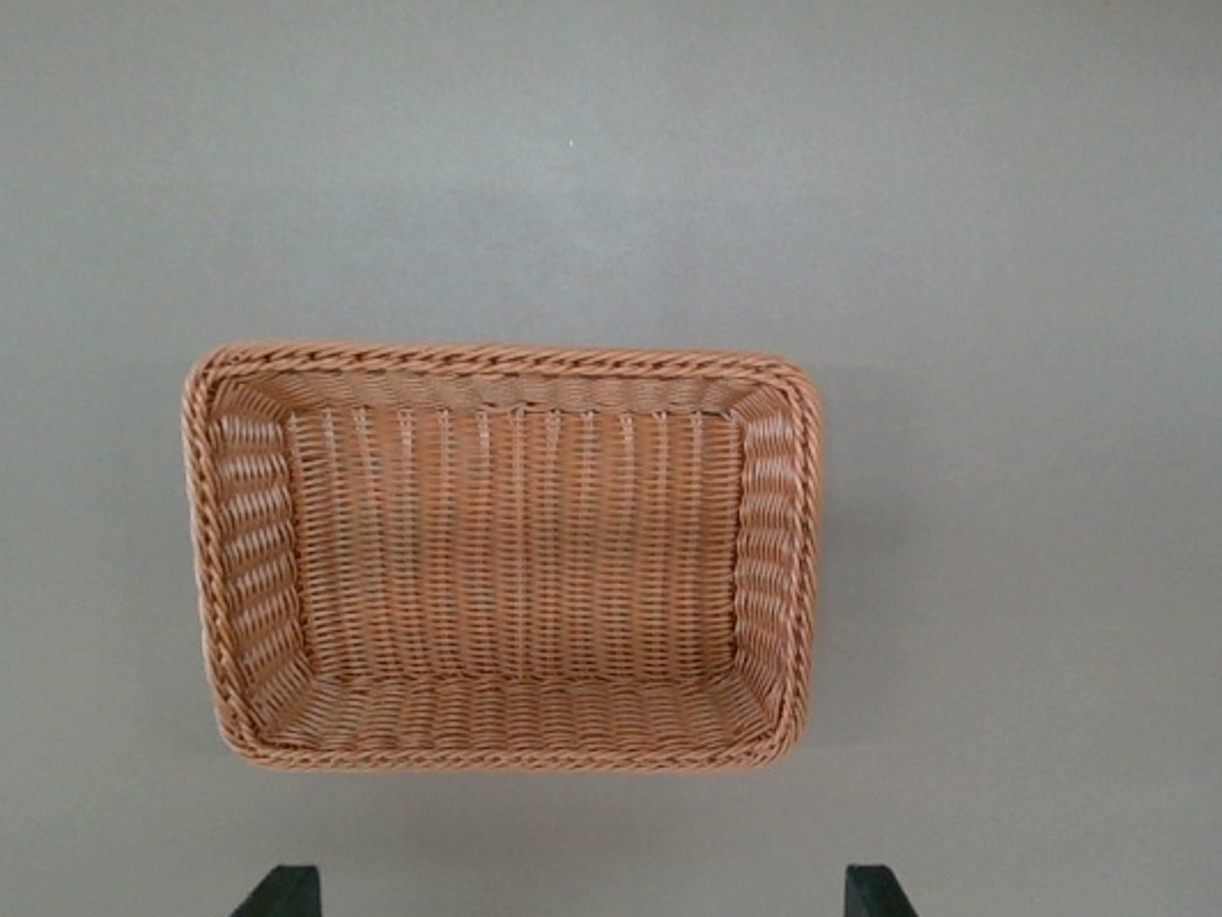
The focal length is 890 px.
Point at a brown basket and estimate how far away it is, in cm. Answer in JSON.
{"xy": [478, 555], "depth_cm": 55.2}
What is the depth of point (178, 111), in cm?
48.9
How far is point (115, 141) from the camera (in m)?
0.491
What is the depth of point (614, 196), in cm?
51.2
